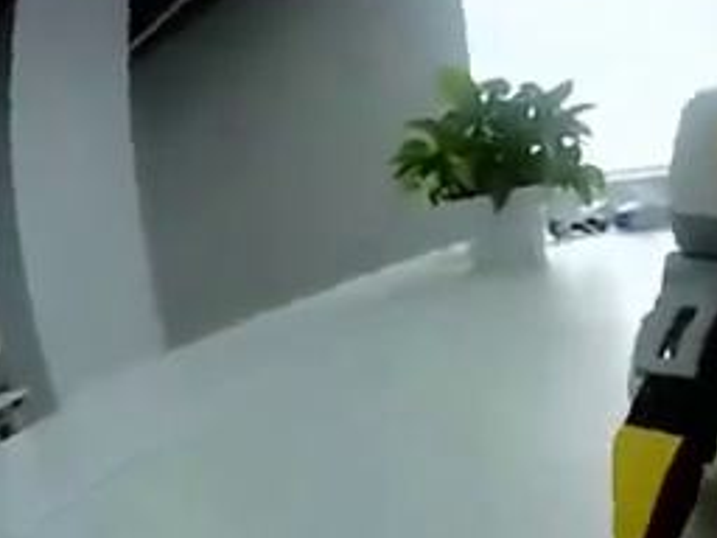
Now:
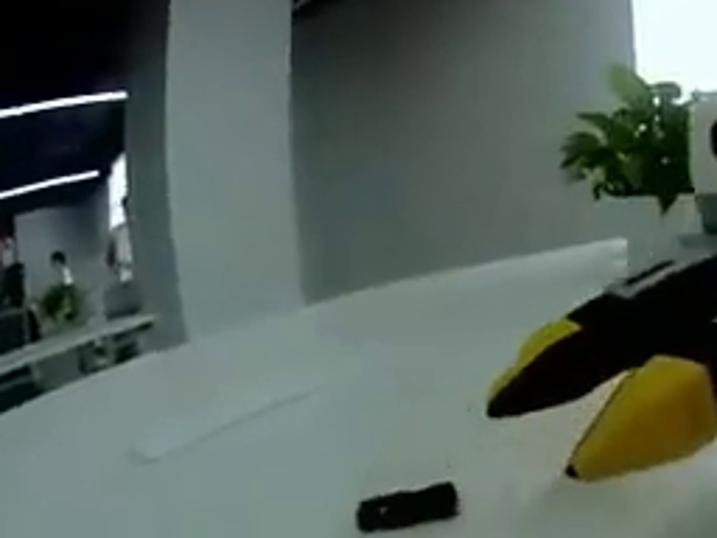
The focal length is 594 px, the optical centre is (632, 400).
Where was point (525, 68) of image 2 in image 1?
[360, 82]
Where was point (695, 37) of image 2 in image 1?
[528, 31]
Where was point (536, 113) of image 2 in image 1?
[368, 126]
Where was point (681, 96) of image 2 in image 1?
[510, 91]
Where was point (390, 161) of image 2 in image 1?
[235, 194]
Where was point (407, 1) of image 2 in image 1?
[241, 27]
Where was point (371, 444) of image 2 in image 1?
[210, 500]
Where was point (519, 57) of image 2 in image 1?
[354, 71]
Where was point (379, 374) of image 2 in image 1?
[222, 422]
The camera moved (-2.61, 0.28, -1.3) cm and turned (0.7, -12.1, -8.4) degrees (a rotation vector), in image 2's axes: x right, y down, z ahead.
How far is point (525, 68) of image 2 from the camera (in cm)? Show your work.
In image 1: (360, 82)
Lens distortion: too large to triangulate
Estimated depth ≈ 245.1 cm
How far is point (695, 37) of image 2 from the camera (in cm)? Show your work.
In image 1: (528, 31)
Lens distortion: too large to triangulate
Estimated depth ≈ 221.8 cm
